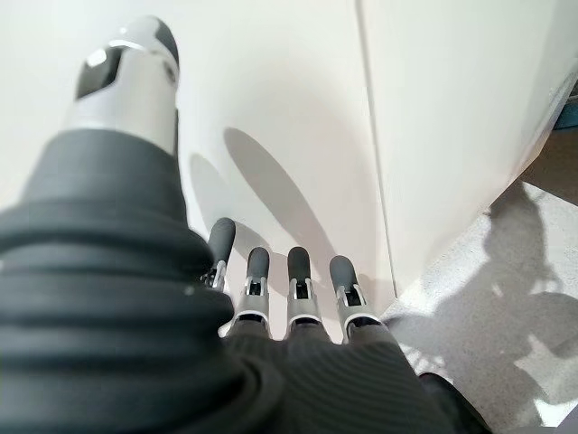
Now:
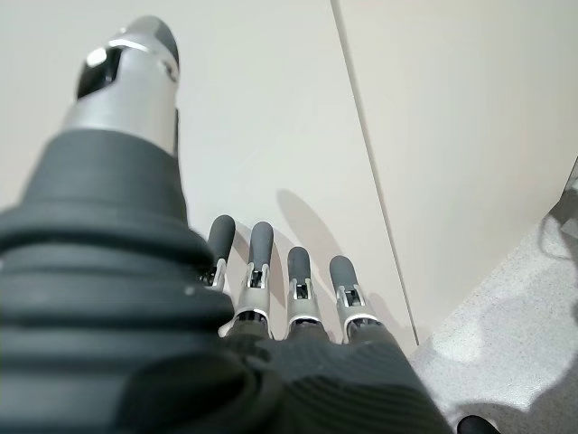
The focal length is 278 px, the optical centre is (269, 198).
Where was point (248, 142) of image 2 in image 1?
[217, 45]
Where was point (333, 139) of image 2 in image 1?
[325, 56]
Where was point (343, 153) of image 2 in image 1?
[335, 76]
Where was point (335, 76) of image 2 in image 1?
out of view
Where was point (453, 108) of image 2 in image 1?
[457, 33]
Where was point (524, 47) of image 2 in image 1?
out of view
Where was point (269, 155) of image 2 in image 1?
[246, 68]
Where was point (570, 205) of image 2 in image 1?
[546, 160]
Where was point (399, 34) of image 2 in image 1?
out of view
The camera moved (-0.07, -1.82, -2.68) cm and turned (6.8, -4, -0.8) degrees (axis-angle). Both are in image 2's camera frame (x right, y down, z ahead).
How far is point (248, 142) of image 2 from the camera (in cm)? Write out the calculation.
In image 1: (217, 45)
Lens distortion: small
Corrected for the turn = (217, 45) rotated by (-6.8, 4, 0.8) degrees = (241, 86)
Disparity in y = 86 - 142 = -56 px
Pixels from centre = 86 - 198 = -112 px
Depth = (focal length · move down - pixels from centre · move ahead) / disparity = (278 · (-1.82) - (-112) · (-2.68)) / (-56) = (-505.96 - 300.16) / (-56) = -806.12 / (-56) = 14.4 cm
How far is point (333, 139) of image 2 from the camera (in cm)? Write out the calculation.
In image 1: (325, 56)
Lens distortion: small
Corrected for the turn = (325, 56) rotated by (-6.8, 4, 0.8) degrees = (344, 94)
Disparity in y = 94 - 139 = -45 px
Pixels from centre = 94 - 198 = -104 px
Depth = (focal length · move down - pixels from centre · move ahead) / disparity = (278 · (-1.82) - (-104) · (-2.68)) / (-45) = (-505.96 - 278.72) / (-45) = -784.68 / (-45) = 17.4 cm
